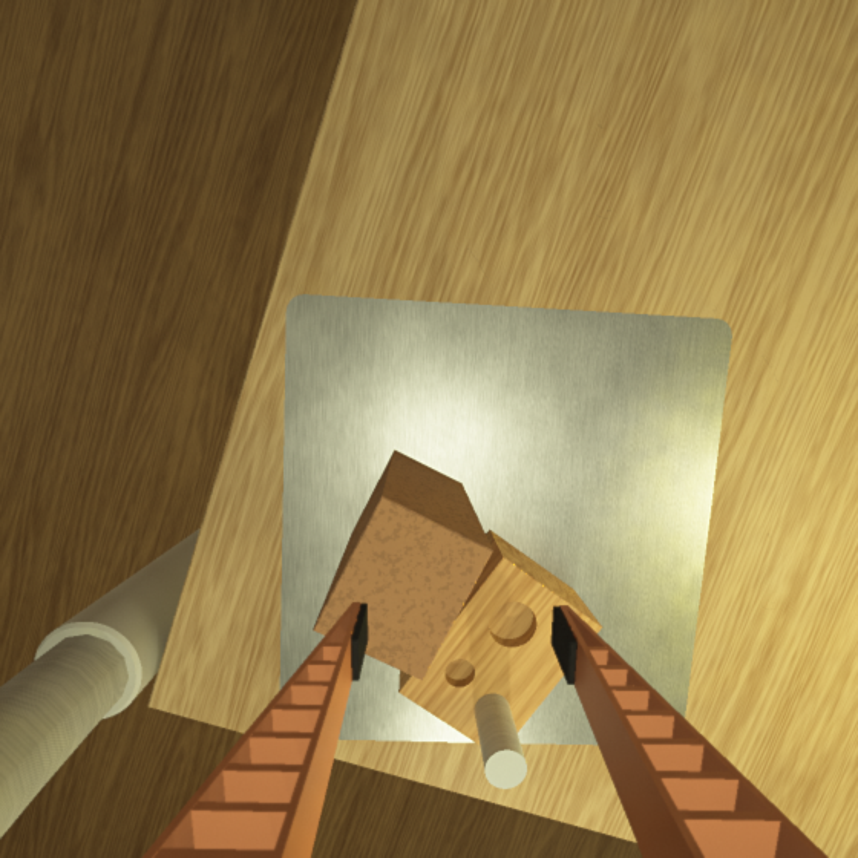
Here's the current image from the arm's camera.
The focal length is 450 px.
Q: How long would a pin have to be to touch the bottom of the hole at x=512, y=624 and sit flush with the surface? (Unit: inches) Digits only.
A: 0.4
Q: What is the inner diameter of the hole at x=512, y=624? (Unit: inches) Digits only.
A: 1.5
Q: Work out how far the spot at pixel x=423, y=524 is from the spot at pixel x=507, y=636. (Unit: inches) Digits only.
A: 7.0
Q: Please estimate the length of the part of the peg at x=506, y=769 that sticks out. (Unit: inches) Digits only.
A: 2.1
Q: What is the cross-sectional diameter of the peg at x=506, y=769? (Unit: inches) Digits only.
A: 1.1
